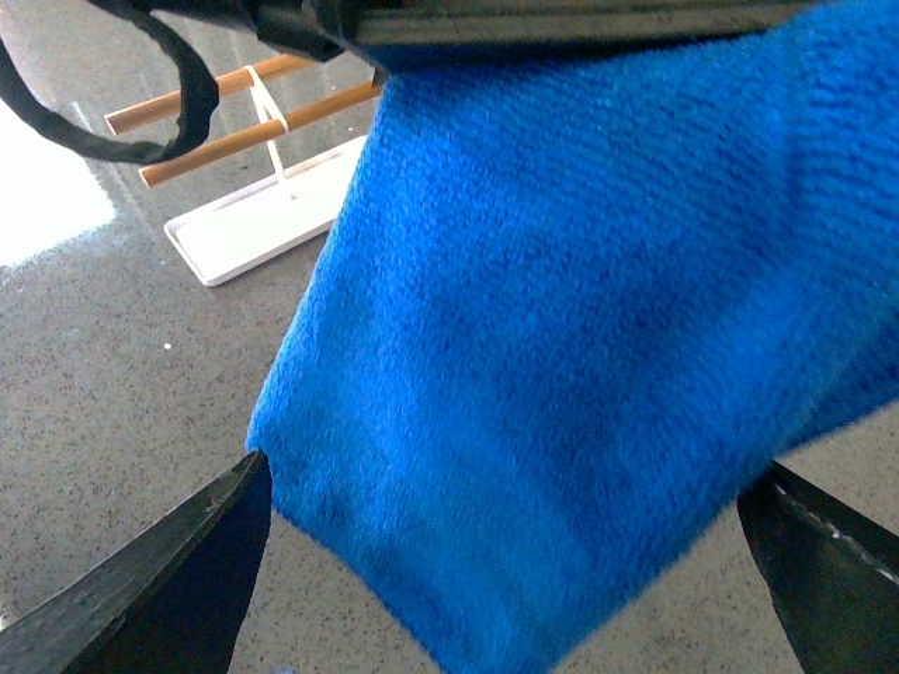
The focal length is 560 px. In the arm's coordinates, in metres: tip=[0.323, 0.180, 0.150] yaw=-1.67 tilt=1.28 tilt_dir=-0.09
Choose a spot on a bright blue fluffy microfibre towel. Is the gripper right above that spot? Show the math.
Bright blue fluffy microfibre towel: at (604, 287)
Spot straight below the gripper: (493, 469)
Error right in the picture ≈ 0.015 m
Error up in the picture ≈ 0.007 m
Picture right, in the arm's axes = (cos(yaw), sin(yaw)) = (cos(-1.67), sin(-1.67)) = (-0.099, -0.995)
Picture up, in the arm's axes = (-sin(yaw), cos(yaw)) = (0.995, -0.099)
Move = error right · picture right + error up · picture up = 0.015 · (-0.099, -0.995) + 0.007 · (0.995, -0.099) = (0.005, -0.016) m
Target = tip + move = (0.323, 0.180) + (0.005, -0.016) = (0.328, 0.164) m
Length of the move = √(0.005² + (-0.016)²) = 0.017 m
Lined up (within 0.02 m)? 0.017 < 0.02, so yes
